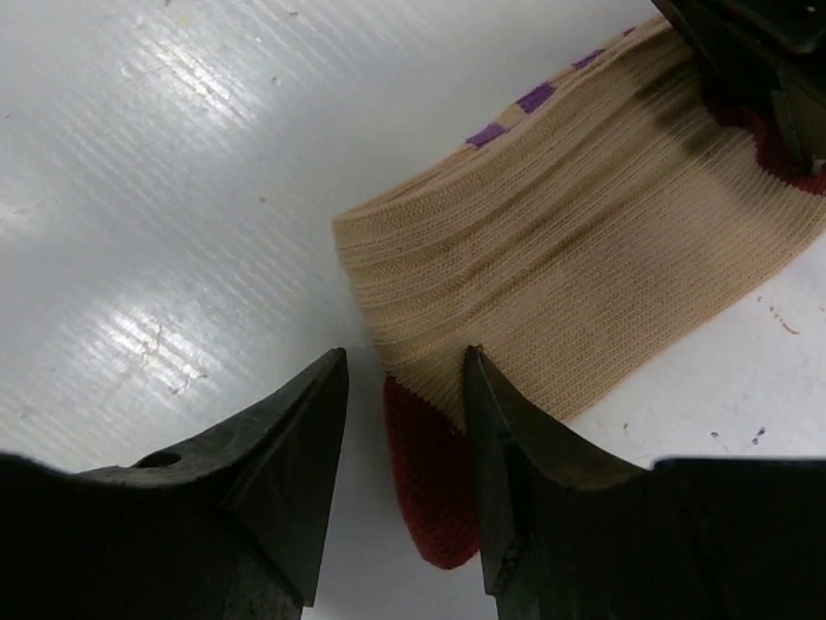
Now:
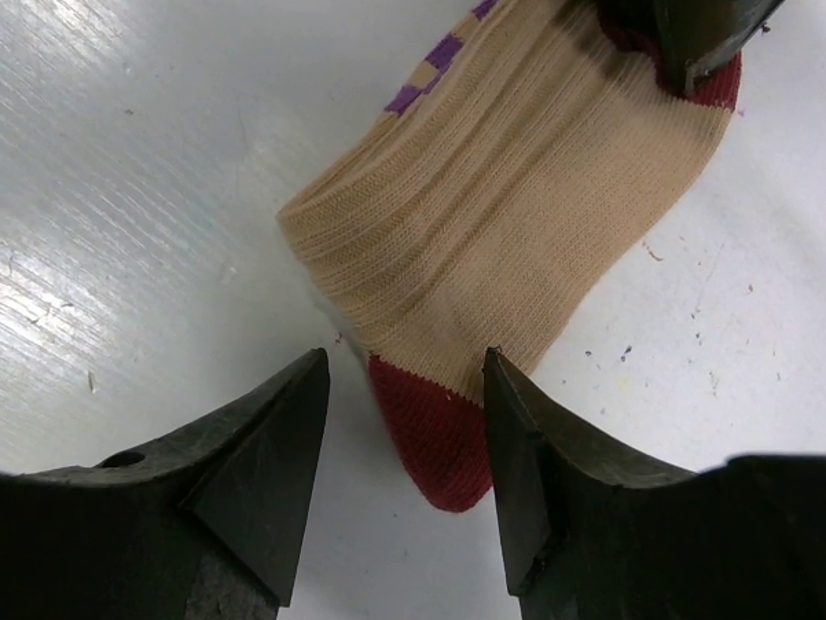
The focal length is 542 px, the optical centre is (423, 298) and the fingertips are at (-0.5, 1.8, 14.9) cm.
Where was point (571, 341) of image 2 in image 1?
[691, 419]
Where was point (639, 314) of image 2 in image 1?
[773, 392]
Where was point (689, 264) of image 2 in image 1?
out of view
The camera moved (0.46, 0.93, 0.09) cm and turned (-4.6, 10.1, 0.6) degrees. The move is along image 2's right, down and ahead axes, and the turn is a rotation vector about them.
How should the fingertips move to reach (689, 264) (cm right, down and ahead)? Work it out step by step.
Same point in image 1: out of view, so can't triangulate
Depth ≈ 20.0 cm
Right of the camera = (x - centre x) × depth / focal length = (689 - 423) × 20.0 / 542 = 9.8 cm
Down from the camera = (y - centre y) × depth / focal length = (264 - 298) × 20.0 / 542 = -1.3 cm
Offset = (right, down, depth) - fingertips = (9.8, -1.3, 20.0) - (-0.5, 1.8, 14.9) = (10.3, -3.1, 5.1) cm
If I closed now, would that point be between the fingertips? no
